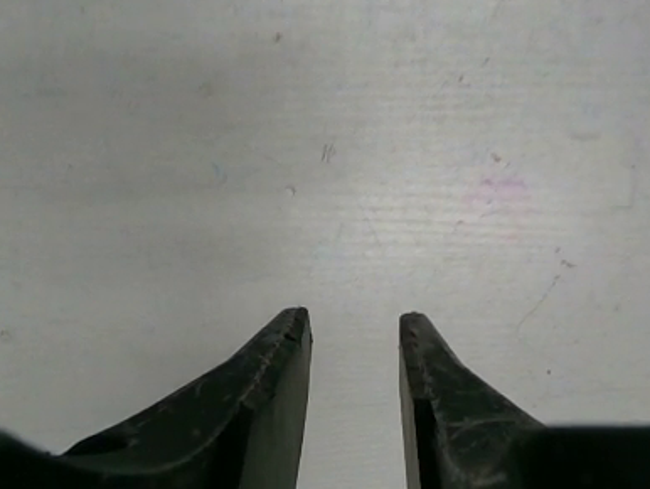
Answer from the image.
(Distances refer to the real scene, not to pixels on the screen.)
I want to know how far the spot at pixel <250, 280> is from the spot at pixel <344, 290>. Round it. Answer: 4 cm.
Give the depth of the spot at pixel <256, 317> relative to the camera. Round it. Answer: 27 cm.
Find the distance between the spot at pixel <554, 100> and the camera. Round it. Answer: 25 cm.
